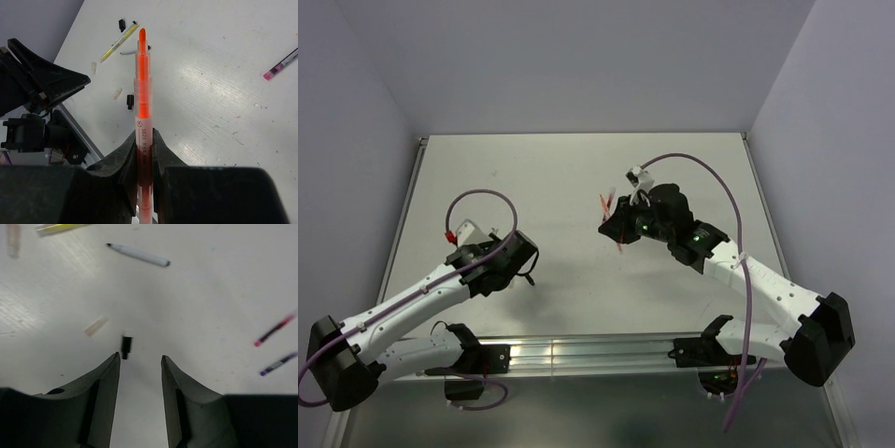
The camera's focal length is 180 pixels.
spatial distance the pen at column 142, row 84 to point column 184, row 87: 272 mm
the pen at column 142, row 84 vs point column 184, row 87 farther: Point column 184, row 87
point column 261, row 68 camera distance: 295 mm
